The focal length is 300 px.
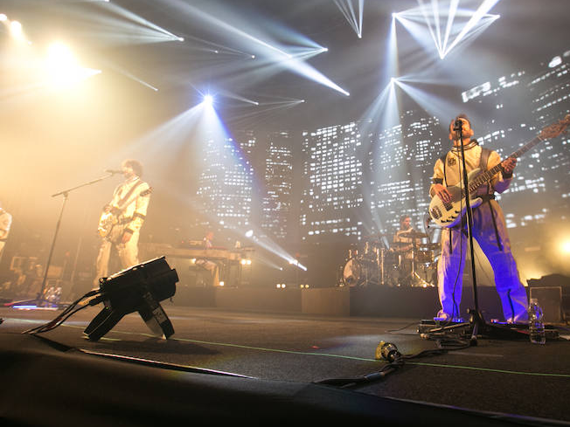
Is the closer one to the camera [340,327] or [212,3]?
[340,327]

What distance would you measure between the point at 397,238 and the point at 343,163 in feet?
43.8

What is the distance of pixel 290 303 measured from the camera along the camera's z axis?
7.85 meters

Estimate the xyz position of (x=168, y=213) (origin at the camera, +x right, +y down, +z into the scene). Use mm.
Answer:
(-5291, -58, 15094)

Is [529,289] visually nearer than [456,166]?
No

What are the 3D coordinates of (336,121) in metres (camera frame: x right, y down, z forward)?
(3.35, -5.84, 18.71)

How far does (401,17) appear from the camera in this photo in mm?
10660

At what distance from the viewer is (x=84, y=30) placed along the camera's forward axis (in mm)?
10091

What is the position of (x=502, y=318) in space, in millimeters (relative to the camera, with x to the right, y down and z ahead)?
(3721, 1786, 4845)

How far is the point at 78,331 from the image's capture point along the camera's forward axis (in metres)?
3.22

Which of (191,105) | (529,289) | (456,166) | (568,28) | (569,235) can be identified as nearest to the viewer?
(456,166)

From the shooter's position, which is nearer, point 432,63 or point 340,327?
point 340,327

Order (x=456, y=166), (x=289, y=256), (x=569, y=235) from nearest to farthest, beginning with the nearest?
(x=456, y=166) < (x=569, y=235) < (x=289, y=256)

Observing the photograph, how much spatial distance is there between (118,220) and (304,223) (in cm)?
1709

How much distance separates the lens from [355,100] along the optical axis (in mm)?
15643

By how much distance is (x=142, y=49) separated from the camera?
10840 mm

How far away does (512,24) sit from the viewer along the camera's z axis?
9438mm

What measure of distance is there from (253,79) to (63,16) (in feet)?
21.2

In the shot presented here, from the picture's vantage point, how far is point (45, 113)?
39.8ft

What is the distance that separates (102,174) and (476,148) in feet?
47.2

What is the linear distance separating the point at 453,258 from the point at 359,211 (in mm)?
18610

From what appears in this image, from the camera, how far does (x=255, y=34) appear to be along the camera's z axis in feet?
37.5

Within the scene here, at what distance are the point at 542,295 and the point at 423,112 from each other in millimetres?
16854
